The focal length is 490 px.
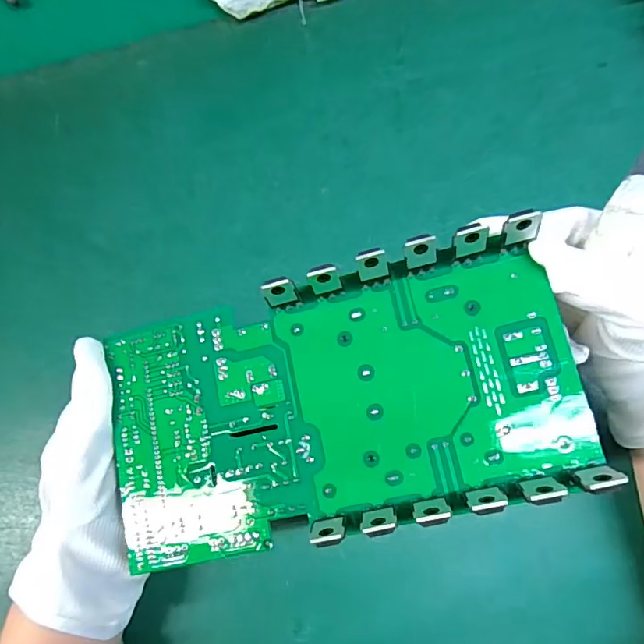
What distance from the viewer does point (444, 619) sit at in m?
0.29

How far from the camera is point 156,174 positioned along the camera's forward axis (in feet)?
1.23

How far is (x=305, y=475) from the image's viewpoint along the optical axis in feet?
0.76

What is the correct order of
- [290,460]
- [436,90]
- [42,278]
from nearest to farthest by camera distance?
[290,460] < [42,278] < [436,90]

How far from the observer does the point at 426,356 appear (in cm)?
23.9

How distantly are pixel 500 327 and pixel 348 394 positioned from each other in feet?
0.26

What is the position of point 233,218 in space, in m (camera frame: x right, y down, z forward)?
(-0.065, -0.071, 0.362)

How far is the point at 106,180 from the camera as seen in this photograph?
374 millimetres

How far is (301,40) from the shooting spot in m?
0.40

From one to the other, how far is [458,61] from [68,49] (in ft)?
1.00

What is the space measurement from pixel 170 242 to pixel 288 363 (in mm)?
162

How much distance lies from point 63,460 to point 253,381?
0.337 ft

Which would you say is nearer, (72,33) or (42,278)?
(42,278)

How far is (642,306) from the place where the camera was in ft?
0.77

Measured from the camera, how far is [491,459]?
22.1cm

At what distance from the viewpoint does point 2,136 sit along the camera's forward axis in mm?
379

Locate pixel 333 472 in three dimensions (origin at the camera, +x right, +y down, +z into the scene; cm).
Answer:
(0.5, 7.5, 23.0)

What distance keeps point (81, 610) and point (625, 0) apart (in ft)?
1.82

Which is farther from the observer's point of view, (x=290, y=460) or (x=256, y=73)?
(x=256, y=73)

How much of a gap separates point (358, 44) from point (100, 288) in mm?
269

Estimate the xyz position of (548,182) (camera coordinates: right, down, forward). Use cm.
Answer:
(16.3, -9.7, 36.9)

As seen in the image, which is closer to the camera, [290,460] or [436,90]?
[290,460]

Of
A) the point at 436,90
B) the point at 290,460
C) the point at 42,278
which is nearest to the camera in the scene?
the point at 290,460
